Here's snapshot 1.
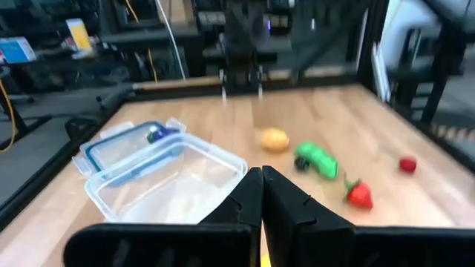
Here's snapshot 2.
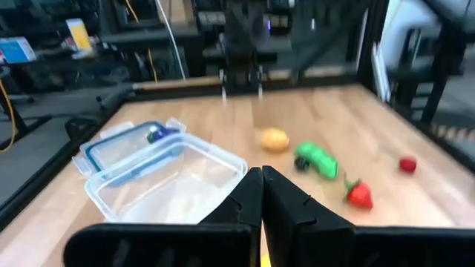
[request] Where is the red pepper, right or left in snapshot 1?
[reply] Right.
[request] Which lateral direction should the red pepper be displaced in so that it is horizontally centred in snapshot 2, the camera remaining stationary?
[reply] Left.
